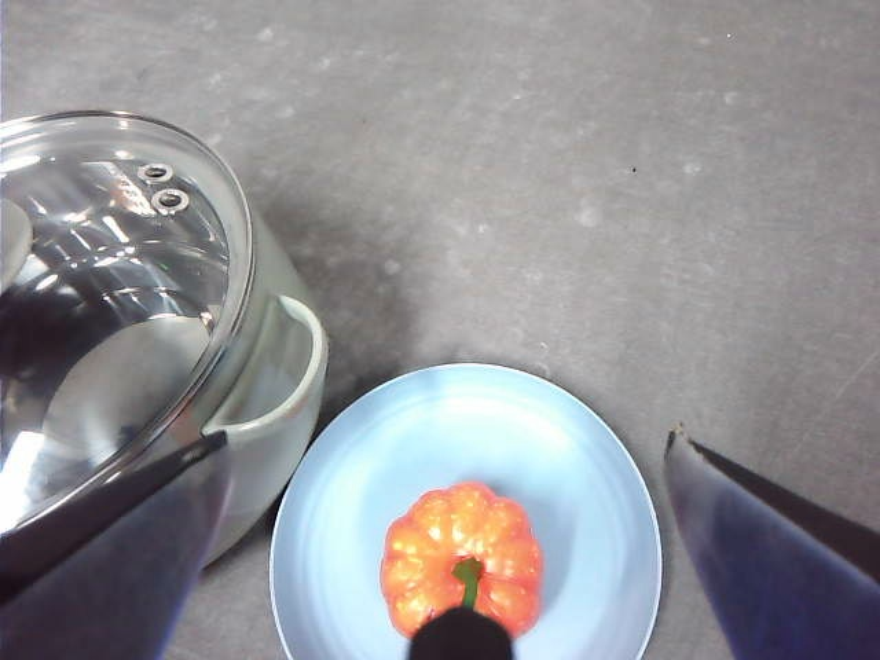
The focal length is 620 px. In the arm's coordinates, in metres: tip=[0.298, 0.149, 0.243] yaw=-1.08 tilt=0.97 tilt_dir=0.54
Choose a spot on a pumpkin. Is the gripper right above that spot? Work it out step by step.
Pumpkin: at (461, 552)
Where the gripper would land: (474, 602)
Offset right in the image ≈ -0.006 m
Offset up in the image ≈ 0.020 m
Image right, in the arm's axes = (cos(yaw), sin(yaw)) = (cos(-1.08), sin(-1.08)) = (0.471, -0.882)
Image up, in the arm's axes = (-sin(yaw), cos(yaw)) = (0.882, 0.471)
Move = offset right · image right + offset up · image up = -0.006 · (0.471, -0.882) + 0.020 · (0.882, 0.471) = (0.015, 0.015) m
Goal = tip + move = (0.298, 0.149) + (0.015, 0.015) = (0.313, 0.164) m
Distance to move = √(0.015² + 0.015²) = 0.021 m
Lined up (within 0.02 m)? 0.021 ≥ 0.02, so no
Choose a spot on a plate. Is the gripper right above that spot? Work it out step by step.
Plate: at (454, 414)
Where the gripper would land: (474, 602)
Offset right in the image ≈ -0.012 m
Offset up in the image ≈ 0.112 m
Image right, in the arm's axes = (cos(yaw), sin(yaw)) = (cos(-1.08), sin(-1.08)) = (0.471, -0.882)
Image up, in the arm's axes = (-sin(yaw), cos(yaw)) = (0.882, 0.471)
Move = offset right · image right + offset up · image up = -0.012 · (0.471, -0.882) + 0.112 · (0.882, 0.471) = (0.093, 0.063) m
Goal = tip + move = (0.298, 0.149) + (0.093, 0.063) = (0.391, 0.212) m
Distance to move = √(0.093² + 0.063²) = 0.112 m
Lined up (within 0.02 m)? 0.112 ≥ 0.02, so no
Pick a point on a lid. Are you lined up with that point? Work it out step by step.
Lid: at (96, 275)
Where the gripper would land: (474, 602)
Offset right in the image ≈ -0.229 m
Offset up in the image ≈ 0.186 m
Image right, in the arm's axes = (cos(yaw), sin(yaw)) = (cos(-1.08), sin(-1.08)) = (0.471, -0.882)
Image up, in the arm's axes = (-sin(yaw), cos(yaw)) = (0.882, 0.471)
Move = offset right · image right + offset up · image up = -0.229 · (0.471, -0.882) + 0.186 · (0.882, 0.471) = (0.056, 0.290) m
Goal = tip + move = (0.298, 0.149) + (0.056, 0.290) = (0.354, 0.439) m
Distance to move = √(0.056² + 0.290²) = 0.295 m
Lined up (within 0.02 m)? 0.295 ≥ 0.02, so no
